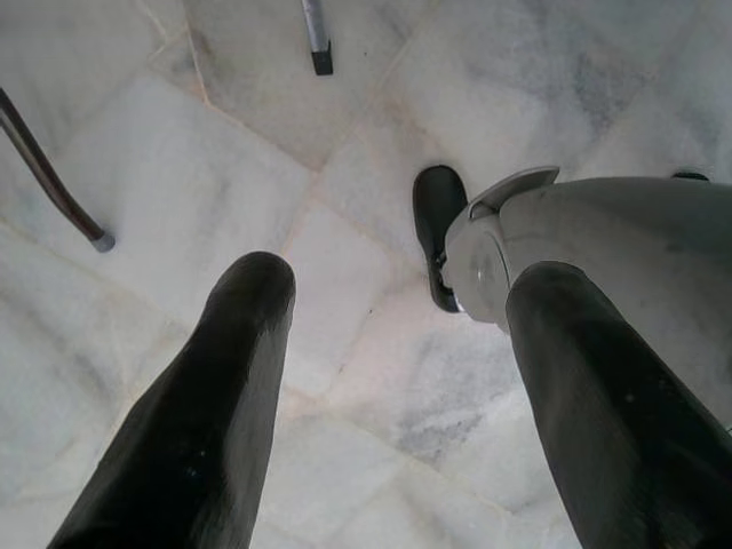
Prompt: How far is point [56, 96] from where the picture was taken? I need it in centimeters. Digits only.
Response: 57.8

Prompt: How far is it from point [201, 259] over to point [61, 247]? I need it in centimeters. Digits only.
Response: 19.2

Prompt: what depth is point [201, 259] at
I need it in centimeters. Digits only.
Response: 61.5

Prompt: Tell me if point [61, 247] is nearer to the camera than 30 cm.
Response: nope

Prompt: What's the distance from my viewpoint to point [121, 204]? I need it in centimeters. Digits only.
Response: 60.3

Prompt: How much distance separates the camera from point [438, 413]? I need it in centimeters. Digits only.
Response: 65.0

Prompt: Looking at this photo, what's the depth of point [399, 259]? I need it in centimeters. Digits only.
Response: 60.2

Prompt: Quick one: depth of point [20, 400]? I need it in centimeters. Digits only.
Response: 67.2

